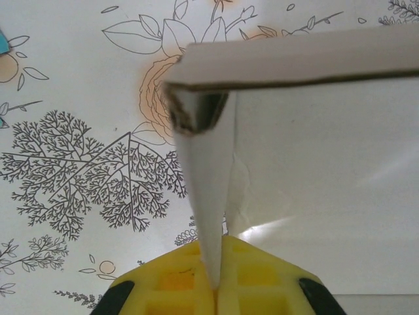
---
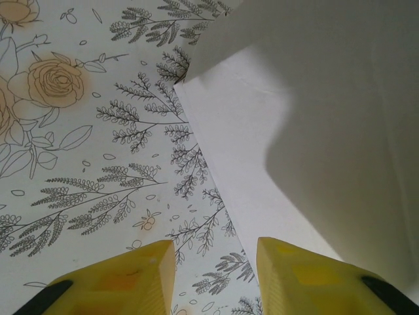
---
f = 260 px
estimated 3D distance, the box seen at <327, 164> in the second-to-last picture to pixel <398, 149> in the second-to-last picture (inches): 1.4
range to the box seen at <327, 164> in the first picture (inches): 4.8
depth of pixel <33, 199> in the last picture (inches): 5.2
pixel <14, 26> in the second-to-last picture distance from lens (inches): 4.3
